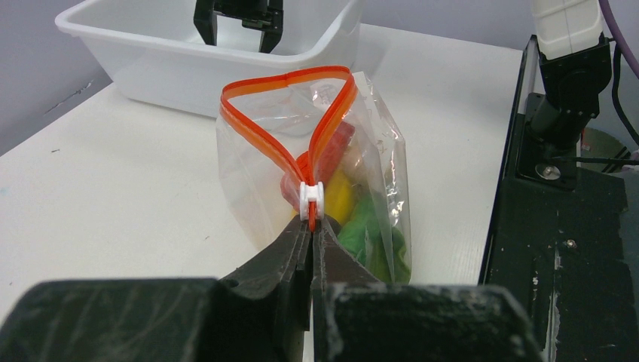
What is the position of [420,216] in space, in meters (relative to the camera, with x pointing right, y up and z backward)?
(0.118, -0.039, -0.400)

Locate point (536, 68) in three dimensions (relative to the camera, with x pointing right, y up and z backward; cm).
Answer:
(39.1, 21.4, -59.3)

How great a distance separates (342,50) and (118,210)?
37.6 cm

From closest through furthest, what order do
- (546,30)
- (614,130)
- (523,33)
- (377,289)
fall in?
(377,289), (546,30), (614,130), (523,33)

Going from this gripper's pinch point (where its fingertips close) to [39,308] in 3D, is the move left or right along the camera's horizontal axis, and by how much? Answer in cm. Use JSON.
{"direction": "left", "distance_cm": 2.4}

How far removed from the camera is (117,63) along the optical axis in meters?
0.495

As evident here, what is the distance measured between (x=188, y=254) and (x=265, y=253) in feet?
1.052

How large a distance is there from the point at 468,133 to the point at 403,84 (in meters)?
0.153

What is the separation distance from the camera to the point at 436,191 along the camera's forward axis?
0.423 m

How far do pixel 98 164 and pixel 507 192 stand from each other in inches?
22.64

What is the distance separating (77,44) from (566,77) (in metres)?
0.780

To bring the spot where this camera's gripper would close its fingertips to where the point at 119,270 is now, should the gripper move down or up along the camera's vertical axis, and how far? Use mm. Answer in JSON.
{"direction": "down", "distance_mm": 82}

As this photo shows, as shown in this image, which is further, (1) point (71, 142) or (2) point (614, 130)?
(1) point (71, 142)

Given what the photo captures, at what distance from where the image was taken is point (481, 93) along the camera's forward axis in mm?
553

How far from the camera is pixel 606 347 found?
0.297 metres

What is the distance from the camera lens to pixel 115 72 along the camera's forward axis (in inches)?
20.34

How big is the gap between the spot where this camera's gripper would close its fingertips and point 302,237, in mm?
34

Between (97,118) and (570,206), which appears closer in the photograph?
(570,206)

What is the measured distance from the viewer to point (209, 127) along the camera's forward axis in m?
0.523

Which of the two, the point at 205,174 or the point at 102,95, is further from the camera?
the point at 102,95

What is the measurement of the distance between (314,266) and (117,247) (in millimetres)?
390

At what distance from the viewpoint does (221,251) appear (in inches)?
14.99

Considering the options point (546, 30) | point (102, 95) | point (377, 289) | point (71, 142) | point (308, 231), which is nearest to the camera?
point (377, 289)

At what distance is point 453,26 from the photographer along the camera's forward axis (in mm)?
711

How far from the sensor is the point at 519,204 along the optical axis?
0.404m

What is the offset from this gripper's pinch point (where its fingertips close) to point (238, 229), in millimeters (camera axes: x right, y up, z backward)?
(-99, -38, -249)

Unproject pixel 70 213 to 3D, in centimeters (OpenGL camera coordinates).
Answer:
(-33.3, -3.8, -42.5)
